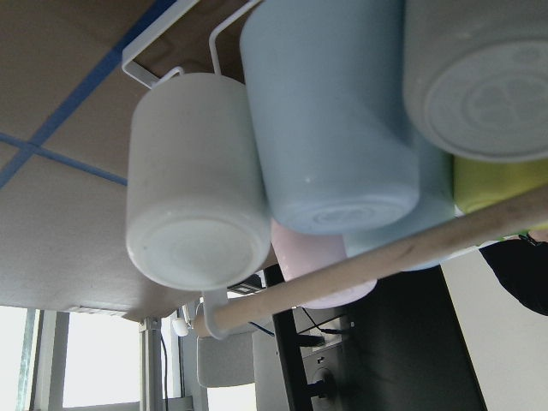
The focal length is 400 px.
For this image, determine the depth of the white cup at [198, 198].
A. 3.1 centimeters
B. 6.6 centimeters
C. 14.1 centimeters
C. 14.1 centimeters

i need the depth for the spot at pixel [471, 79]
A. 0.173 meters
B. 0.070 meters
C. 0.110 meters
C. 0.110 meters

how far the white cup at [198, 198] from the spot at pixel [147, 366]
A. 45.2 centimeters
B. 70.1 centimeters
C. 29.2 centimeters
B. 70.1 centimeters

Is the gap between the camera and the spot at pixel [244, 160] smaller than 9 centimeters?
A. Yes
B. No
B. No

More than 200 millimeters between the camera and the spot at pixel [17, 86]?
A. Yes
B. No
A. Yes

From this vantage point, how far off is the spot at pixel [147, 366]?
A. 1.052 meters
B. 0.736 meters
B. 0.736 meters

